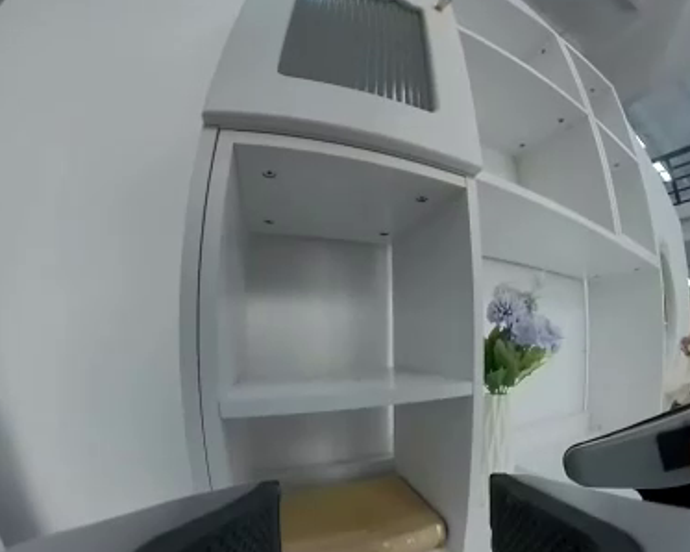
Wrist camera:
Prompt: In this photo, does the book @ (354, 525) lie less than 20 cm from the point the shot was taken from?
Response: Nope.

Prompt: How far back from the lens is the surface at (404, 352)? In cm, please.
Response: Around 44 cm.

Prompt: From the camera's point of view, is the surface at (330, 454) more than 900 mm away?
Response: Nope.

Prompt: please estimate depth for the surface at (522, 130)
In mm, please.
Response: Around 606 mm.

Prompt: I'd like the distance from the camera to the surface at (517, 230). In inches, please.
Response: Approximately 18 in.

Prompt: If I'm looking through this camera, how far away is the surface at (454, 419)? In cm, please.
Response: Roughly 29 cm from the viewpoint.

